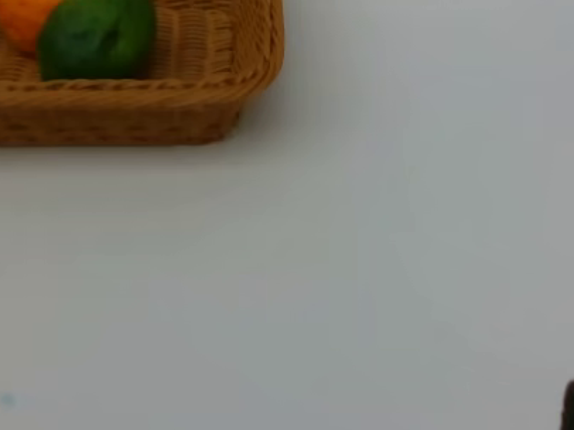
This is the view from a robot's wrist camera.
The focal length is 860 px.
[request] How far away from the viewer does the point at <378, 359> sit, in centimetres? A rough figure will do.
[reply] Roughly 44 cm.
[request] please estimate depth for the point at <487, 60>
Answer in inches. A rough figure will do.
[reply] Roughly 24 in.
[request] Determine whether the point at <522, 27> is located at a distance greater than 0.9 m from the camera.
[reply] Nope.
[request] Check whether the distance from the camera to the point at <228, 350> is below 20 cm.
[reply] Nope.
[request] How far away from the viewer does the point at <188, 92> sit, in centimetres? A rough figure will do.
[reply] Roughly 49 cm.
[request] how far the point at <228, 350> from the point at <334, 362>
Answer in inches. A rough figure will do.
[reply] Roughly 2 in.
